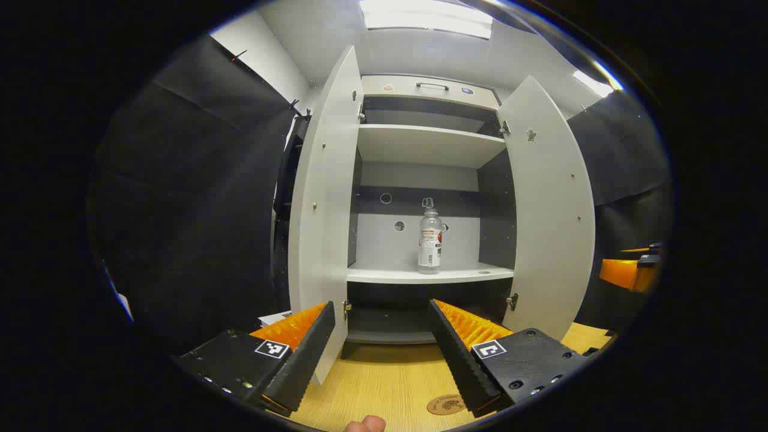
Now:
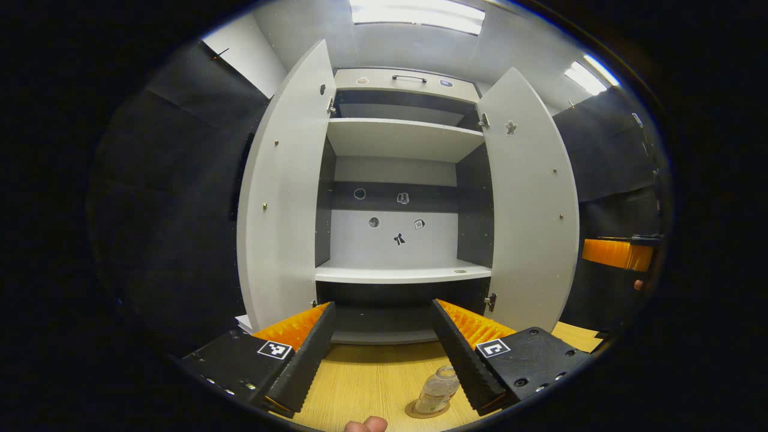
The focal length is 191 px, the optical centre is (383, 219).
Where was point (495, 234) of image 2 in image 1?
[516, 236]
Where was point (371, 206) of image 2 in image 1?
[396, 210]
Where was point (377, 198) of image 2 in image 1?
[402, 202]
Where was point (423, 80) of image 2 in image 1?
[446, 88]
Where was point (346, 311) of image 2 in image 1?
[371, 312]
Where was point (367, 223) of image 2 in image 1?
[393, 227]
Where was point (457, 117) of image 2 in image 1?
[478, 124]
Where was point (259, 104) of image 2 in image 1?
[282, 107]
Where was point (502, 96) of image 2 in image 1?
[521, 104]
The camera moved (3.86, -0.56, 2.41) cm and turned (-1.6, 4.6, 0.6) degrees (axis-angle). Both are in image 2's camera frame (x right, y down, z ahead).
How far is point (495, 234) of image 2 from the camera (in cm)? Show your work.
Match in image 1: (516, 236)
Lens distortion: too large to triangulate
Estimated depth ≈ 44.2 cm
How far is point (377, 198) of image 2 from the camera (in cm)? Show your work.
Match in image 1: (402, 202)
Lens distortion: small
With the camera's turn undone = (402, 202) rotated by (1.6, -4.6, -0.6) degrees = (386, 197)
Shift in x = 386 - 377 = 9 px, too small to triangulate
Estimated depth ≈ 67.9 cm
